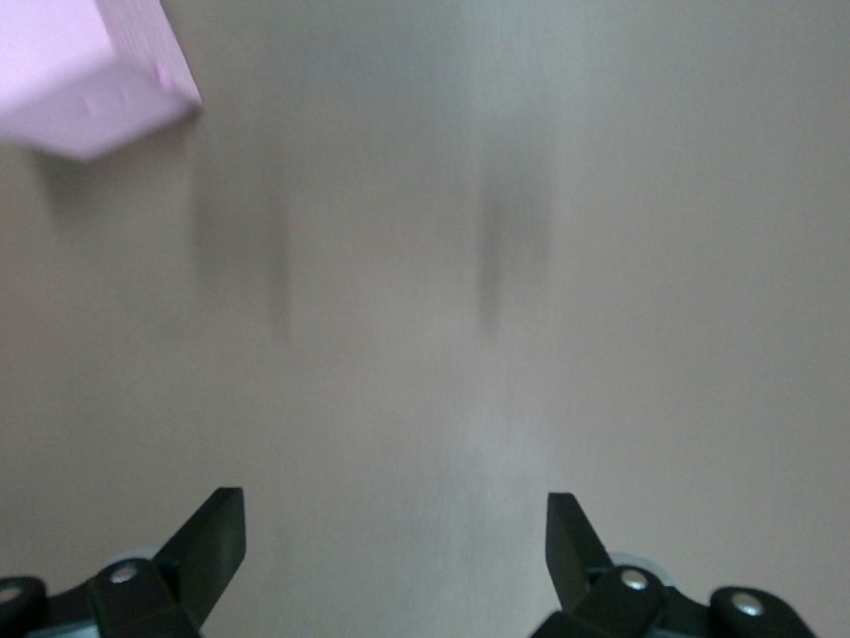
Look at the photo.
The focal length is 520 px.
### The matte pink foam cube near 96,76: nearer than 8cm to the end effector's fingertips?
no

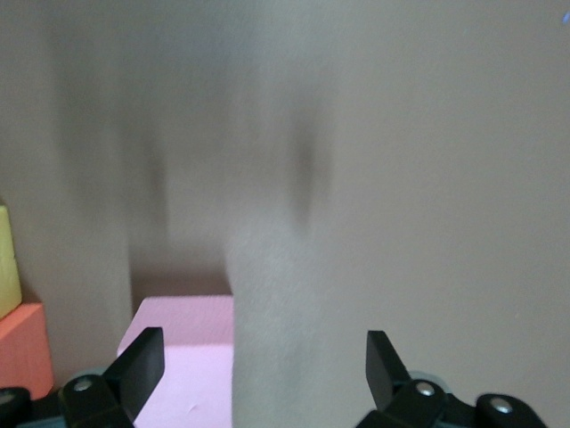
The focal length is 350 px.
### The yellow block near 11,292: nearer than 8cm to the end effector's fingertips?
no

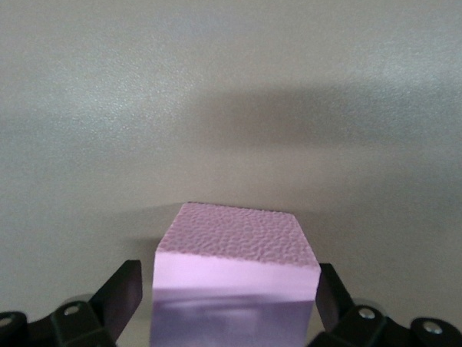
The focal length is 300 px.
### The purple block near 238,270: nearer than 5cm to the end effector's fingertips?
no

